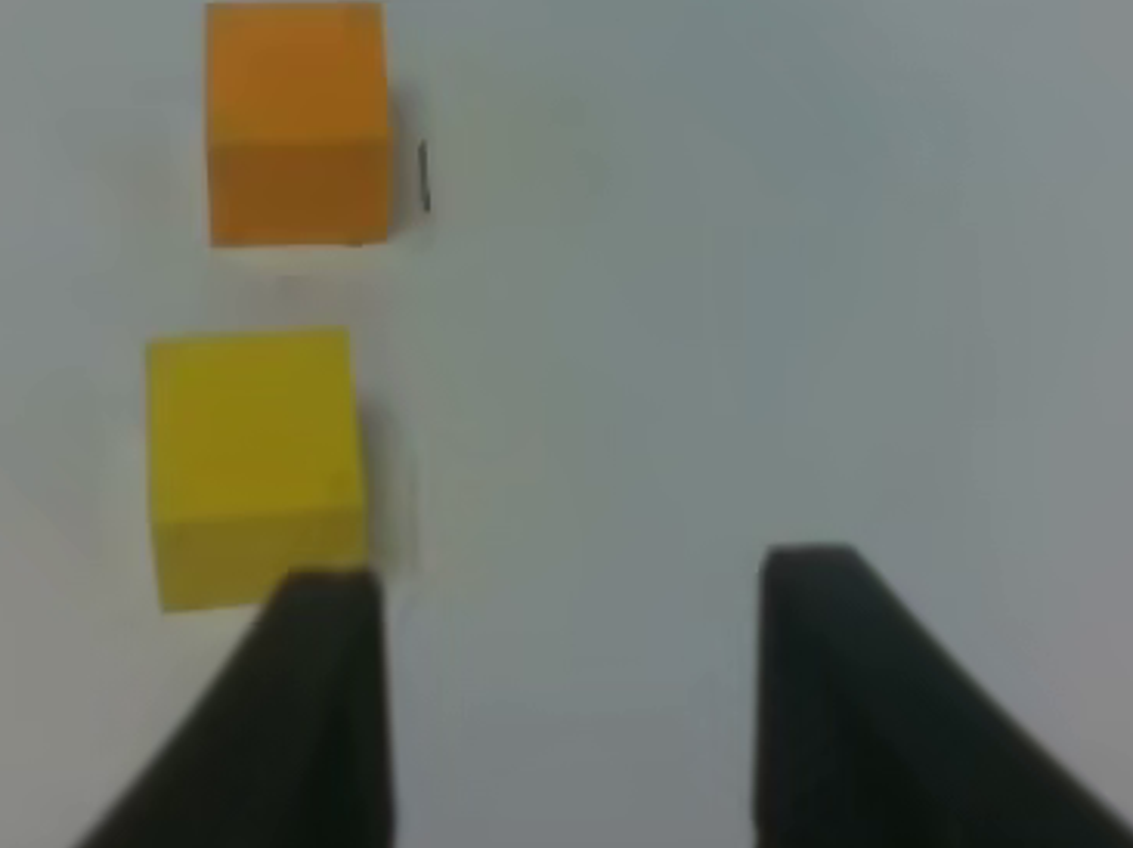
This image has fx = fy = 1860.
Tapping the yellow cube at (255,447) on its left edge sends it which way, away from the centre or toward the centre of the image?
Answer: toward the centre
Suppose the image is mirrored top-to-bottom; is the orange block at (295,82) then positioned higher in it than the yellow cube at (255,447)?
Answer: no
